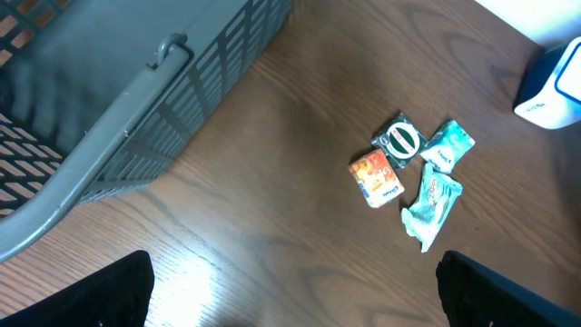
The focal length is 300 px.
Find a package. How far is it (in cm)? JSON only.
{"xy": [372, 171], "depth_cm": 43.0}
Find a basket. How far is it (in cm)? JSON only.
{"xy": [89, 148], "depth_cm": 14.5}
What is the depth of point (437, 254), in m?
0.462
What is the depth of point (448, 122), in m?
0.492
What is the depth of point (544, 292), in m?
0.481
